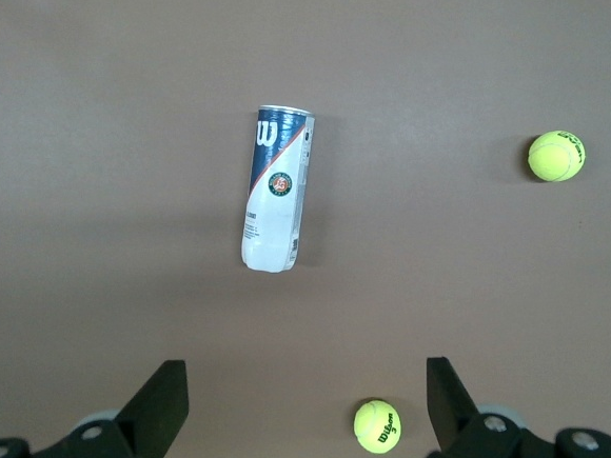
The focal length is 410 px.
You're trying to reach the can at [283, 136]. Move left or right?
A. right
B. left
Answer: B.
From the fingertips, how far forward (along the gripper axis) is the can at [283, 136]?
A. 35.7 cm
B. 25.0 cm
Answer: A.
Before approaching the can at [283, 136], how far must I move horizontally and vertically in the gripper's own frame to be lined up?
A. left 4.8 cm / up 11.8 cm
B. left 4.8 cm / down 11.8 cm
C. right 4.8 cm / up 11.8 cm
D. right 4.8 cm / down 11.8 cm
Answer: A.
